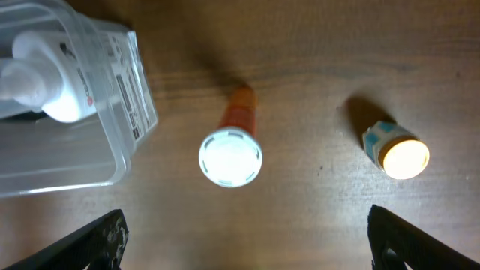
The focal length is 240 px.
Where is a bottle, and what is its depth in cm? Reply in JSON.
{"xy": [42, 78], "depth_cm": 14.5}
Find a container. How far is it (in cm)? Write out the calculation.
Pixel: (397, 152)
Endpoints: (379, 168), (409, 132)
Size in the image = √((409 - 379)² + (168 - 132)²) = 47 px
Real size ≈ 4.0 cm
Distance = focal length × real size / size in the image = 240 × 4.0 / 47 = 20.4 cm
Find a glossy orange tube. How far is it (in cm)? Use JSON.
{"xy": [241, 112], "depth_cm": 17.0}
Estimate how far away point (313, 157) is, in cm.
27.6
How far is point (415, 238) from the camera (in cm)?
7.0
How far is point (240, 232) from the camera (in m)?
0.325
